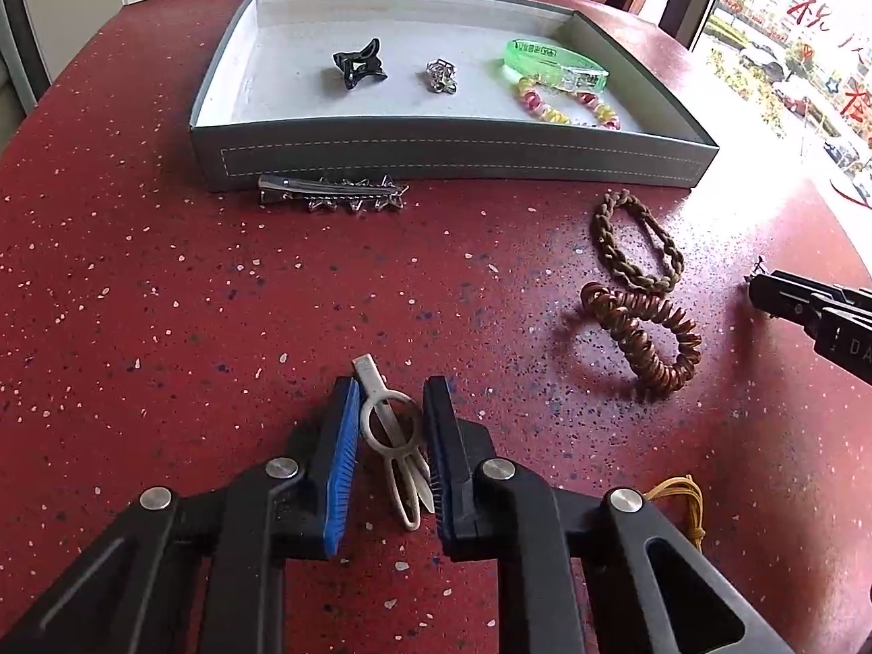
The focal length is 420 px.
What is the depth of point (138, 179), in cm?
17.9
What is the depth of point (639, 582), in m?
0.043
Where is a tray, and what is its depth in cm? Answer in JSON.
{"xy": [273, 106], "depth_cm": 21.2}
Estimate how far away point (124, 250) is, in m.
0.155
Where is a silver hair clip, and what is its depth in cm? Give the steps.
Pixel: (277, 187)
Endpoints: (260, 192), (402, 194)
Size in pixels = sqrt((402 - 260)^2 + (194 - 192)^2) = 142 px
True size: about 6.1 cm
Depth = focal length * true size / size in pixels = 420 * 6.1 / 142 = 18.0 cm
